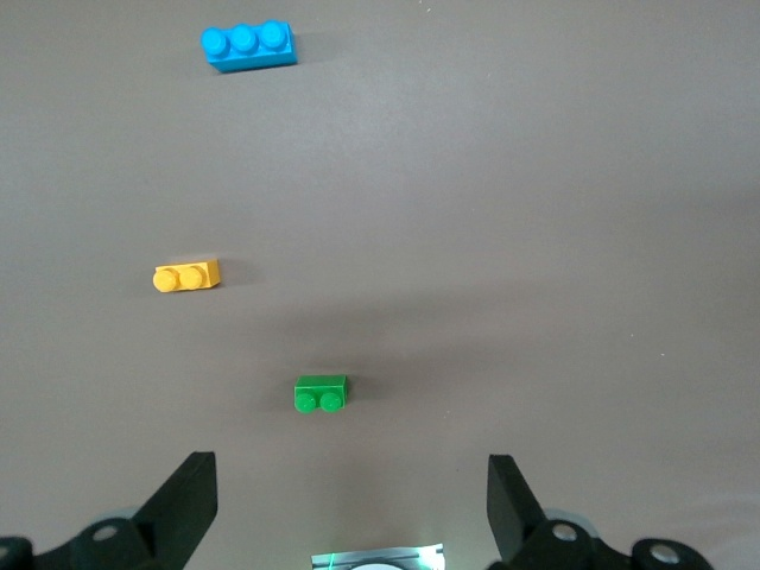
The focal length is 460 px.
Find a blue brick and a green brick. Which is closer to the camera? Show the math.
Blue brick: at (247, 46), depth ≈ 49.4 cm
Green brick: at (321, 393), depth ≈ 57.5 cm
Comparison: 49.4 < 57.5
Closer to the camera: blue brick
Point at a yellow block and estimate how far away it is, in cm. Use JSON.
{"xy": [187, 277], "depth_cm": 53.4}
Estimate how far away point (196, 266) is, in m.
0.545
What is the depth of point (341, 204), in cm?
57.3
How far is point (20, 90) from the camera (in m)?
0.540
